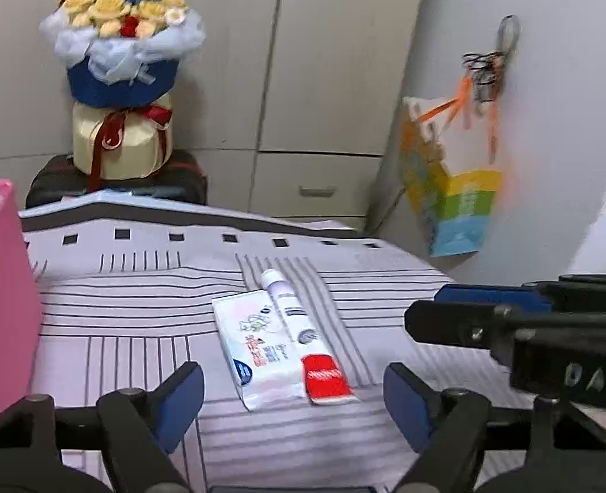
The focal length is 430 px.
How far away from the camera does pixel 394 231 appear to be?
116.3cm

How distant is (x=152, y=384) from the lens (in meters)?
0.26

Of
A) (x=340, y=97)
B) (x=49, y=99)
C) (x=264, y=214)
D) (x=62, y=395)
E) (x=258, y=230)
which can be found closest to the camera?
(x=62, y=395)

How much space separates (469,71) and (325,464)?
2.329 feet

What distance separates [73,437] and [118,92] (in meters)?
0.66

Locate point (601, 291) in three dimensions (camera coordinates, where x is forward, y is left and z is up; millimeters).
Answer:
(156, -134, -18)

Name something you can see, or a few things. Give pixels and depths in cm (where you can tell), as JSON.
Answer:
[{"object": "colourful paper bag", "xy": [452, 192], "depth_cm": 67.3}, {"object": "white tissue pack", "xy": [254, 353], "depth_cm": 26.8}, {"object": "dark case", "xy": [113, 186]}, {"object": "flower bouquet", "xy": [122, 49], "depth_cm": 54.9}, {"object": "striped bedspread", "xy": [148, 313], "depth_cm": 31.3}]

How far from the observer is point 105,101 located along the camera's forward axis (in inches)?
24.51

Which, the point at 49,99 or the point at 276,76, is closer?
the point at 49,99

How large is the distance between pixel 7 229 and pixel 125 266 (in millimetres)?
156

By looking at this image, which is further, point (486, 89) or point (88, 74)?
point (486, 89)

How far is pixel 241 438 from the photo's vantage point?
0.24 m

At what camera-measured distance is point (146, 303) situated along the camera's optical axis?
1.056 feet

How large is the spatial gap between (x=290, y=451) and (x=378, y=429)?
63mm

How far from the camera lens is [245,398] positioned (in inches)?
9.97

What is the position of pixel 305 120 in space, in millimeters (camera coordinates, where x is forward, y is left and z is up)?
(1023, -7, 309)

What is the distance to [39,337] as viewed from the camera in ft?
0.86

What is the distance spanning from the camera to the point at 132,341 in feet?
0.94
